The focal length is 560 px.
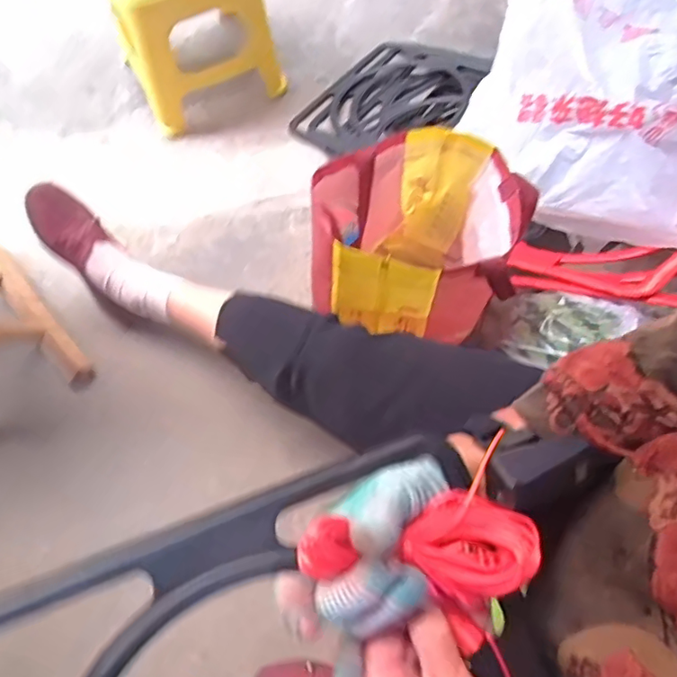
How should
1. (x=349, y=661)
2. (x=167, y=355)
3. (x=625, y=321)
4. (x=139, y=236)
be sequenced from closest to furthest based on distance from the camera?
(x=349, y=661), (x=625, y=321), (x=167, y=355), (x=139, y=236)

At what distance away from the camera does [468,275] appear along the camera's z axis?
0.631 meters

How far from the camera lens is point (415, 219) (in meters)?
0.847

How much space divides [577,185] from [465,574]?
0.582m

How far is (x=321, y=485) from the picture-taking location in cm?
34.7

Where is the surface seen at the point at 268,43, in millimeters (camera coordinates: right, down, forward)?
(-131, -549, 1025)

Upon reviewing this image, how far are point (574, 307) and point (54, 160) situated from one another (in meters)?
1.019

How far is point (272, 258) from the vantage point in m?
0.940

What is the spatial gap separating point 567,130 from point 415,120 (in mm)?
382

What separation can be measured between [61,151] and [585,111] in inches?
38.03

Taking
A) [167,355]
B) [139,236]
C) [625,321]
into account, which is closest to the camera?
[625,321]

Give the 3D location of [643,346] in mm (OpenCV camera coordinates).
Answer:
(210, 5, 393)

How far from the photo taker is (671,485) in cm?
31.0

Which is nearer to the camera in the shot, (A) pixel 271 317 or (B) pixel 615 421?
(B) pixel 615 421

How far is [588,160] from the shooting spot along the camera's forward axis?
71.5 centimetres

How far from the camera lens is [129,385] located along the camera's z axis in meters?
0.842

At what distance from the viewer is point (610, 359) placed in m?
0.393

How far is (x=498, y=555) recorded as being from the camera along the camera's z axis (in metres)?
0.327

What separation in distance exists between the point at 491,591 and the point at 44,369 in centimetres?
74.6

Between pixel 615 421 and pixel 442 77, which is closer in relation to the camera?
pixel 615 421

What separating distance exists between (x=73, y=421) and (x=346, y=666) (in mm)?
651

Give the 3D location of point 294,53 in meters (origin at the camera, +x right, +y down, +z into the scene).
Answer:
(-0.099, -0.637, 1.233)
